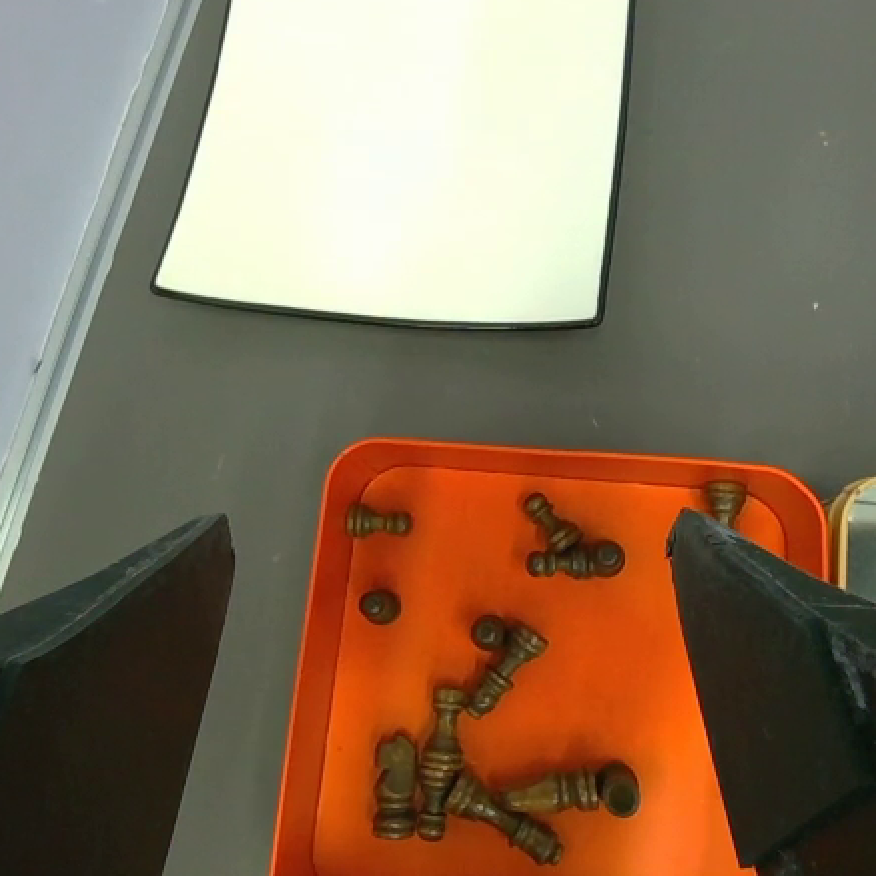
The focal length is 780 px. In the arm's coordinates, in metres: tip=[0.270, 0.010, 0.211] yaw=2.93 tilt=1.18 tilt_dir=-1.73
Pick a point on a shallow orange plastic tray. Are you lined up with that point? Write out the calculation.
Shallow orange plastic tray: at (673, 751)
Spot straight below the gripper: (508, 615)
Offset right in the picture: about 0.064 m
Offset up in the picture: about -0.053 m
Picture right, in the arm's axes = (cos(yaw), sin(yaw)) = (cos(2.93), sin(2.93)) = (-0.978, 0.210)
Picture up, in the arm's axes = (-sin(yaw), cos(yaw)) = (-0.210, -0.978)
Move = offset right * picture right + offset up * picture up = 0.064 * (-0.978, 0.210) + (-0.053) * (-0.210, -0.978) = (-0.051, 0.065) m
Goal = tip + move = (0.270, 0.010) + (-0.051, 0.065) = (0.219, 0.075) m
Length of the move = sqrt((-0.051)^2 + 0.065^2) = 0.083 m
Lined up (within 0.02 m)? 0.083 >= 0.02, so no
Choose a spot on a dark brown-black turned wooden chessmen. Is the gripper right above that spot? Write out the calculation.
Dark brown-black turned wooden chessmen: at (451, 765)
Spot straight below the gripper: (508, 615)
Offset right in the picture: about -0.022 m
Offset up in the picture: about -0.059 m
Picture right, in the arm's axes = (cos(yaw), sin(yaw)) = (cos(2.93), sin(2.93)) = (-0.978, 0.210)
Picture up, in the arm's axes = (-sin(yaw), cos(yaw)) = (-0.210, -0.978)
Move = offset right * picture right + offset up * picture up = -0.022 * (-0.978, 0.210) + (-0.059) * (-0.210, -0.978) = (0.034, 0.053) m
Goal = tip + move = (0.270, 0.010) + (0.034, 0.053) = (0.304, 0.063) m
Length of the move = sqrt(0.034^2 + 0.053^2) = 0.063 m
Lined up (within 0.02 m)? 0.063 >= 0.02, so no
